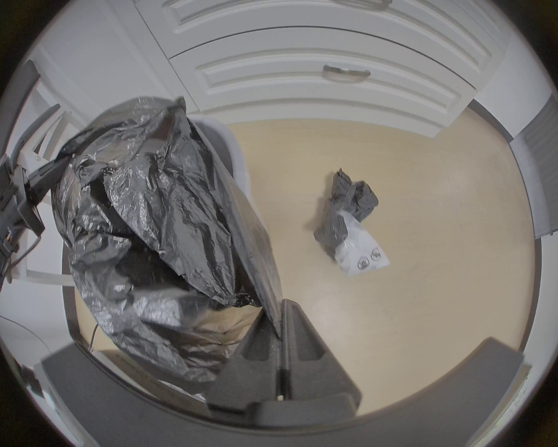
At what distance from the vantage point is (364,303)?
0.920 feet

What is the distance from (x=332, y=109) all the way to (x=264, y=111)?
0.197 m

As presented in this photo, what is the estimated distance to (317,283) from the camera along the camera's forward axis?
302mm

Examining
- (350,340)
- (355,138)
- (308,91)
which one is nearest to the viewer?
(350,340)

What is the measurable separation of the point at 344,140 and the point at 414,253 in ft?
1.162

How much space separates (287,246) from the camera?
12.94 inches

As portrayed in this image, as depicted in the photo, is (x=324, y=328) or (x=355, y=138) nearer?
(x=324, y=328)

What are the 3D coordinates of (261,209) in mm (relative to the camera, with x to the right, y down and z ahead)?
(-40, -34, 354)

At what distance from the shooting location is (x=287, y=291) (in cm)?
30.2

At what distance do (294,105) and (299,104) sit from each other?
0.049ft

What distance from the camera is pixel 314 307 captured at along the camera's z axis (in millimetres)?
290

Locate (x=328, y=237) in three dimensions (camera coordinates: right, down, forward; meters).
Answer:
(0.086, 0.023, 0.253)

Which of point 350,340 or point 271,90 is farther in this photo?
point 271,90

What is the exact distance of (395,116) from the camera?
12.64 inches

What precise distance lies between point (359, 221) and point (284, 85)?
36.4cm

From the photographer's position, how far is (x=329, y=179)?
13.91 inches

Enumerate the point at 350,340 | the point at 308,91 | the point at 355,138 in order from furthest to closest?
the point at 355,138 → the point at 308,91 → the point at 350,340

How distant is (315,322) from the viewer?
0.282m

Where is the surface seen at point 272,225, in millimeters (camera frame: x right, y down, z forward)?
(-14, 4, 343)

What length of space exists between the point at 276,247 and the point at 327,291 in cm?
14.6

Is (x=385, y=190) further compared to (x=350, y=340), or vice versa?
(x=385, y=190)

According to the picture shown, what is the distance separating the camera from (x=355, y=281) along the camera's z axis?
11.59 inches

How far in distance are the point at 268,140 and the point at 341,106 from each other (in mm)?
232
